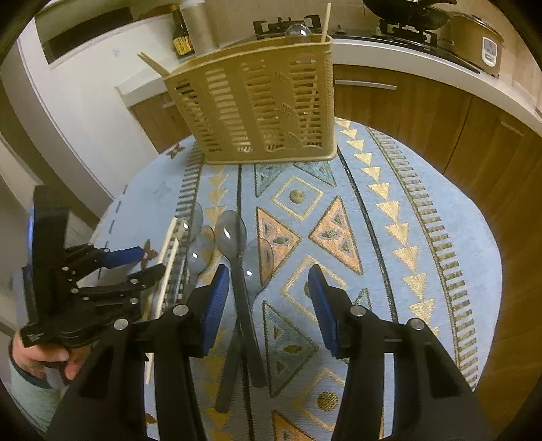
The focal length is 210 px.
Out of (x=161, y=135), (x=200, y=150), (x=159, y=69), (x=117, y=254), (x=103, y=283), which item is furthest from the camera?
(x=161, y=135)

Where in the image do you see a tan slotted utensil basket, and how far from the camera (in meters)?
(257, 105), 0.193 meters

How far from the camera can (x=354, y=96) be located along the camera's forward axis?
0.39 m

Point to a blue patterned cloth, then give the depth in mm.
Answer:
[423, 244], 164 mm

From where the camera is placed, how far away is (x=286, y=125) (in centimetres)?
21.1

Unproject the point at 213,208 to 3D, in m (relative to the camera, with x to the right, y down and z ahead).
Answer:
(-0.067, -0.015, 0.242)

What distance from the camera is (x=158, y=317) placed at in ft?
0.59

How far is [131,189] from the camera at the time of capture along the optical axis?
12.39 inches

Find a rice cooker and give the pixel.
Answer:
(477,37)

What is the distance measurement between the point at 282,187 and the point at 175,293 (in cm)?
16.6

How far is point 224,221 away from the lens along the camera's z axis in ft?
0.74

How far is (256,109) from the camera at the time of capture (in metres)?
0.20

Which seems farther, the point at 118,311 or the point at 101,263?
the point at 101,263

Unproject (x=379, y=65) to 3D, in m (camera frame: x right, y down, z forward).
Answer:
(0.226, -0.319, 0.294)

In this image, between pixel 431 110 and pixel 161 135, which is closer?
pixel 431 110

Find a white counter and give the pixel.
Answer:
(423, 57)

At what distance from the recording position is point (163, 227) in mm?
244

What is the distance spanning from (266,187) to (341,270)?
0.13 meters

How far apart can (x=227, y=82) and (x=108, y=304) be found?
228mm

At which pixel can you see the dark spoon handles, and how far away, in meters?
[247, 311], 0.171 meters

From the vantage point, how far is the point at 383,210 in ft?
0.64

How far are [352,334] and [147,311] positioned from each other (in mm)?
214
